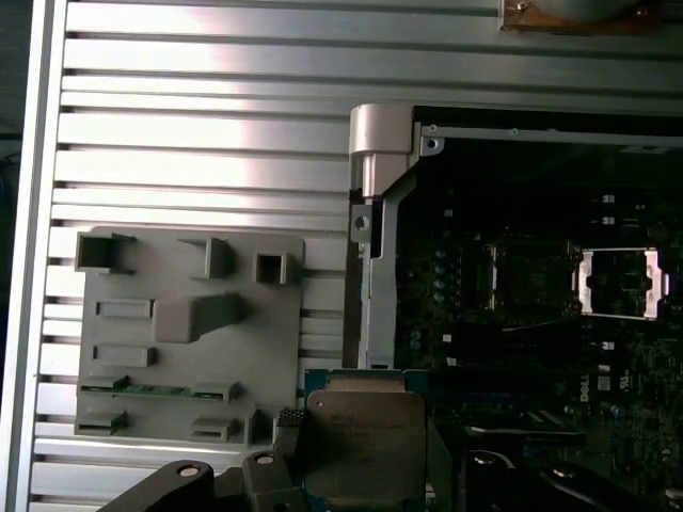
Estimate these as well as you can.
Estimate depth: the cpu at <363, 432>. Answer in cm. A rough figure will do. 15 centimeters
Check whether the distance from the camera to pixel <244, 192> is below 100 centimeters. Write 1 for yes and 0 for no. 1
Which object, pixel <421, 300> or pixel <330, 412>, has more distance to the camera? pixel <421, 300>
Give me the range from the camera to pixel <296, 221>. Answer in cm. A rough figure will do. 43 centimeters
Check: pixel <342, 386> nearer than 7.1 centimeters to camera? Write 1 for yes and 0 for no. 0
